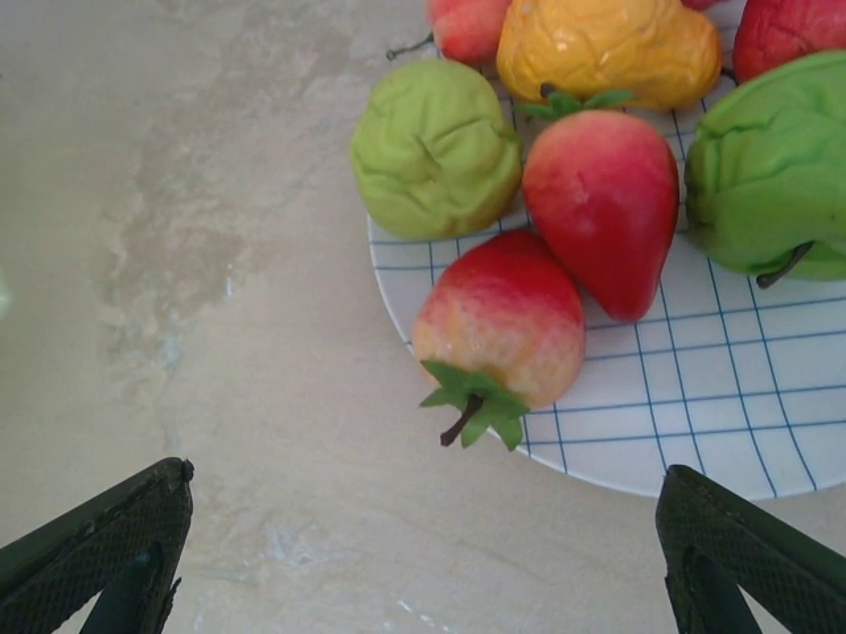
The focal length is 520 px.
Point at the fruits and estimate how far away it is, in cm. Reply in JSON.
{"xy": [602, 205], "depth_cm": 16.8}
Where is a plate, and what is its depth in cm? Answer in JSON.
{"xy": [715, 396], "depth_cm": 19.3}
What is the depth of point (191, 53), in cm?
30.8
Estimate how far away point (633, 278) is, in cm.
17.7
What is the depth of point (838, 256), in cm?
16.4
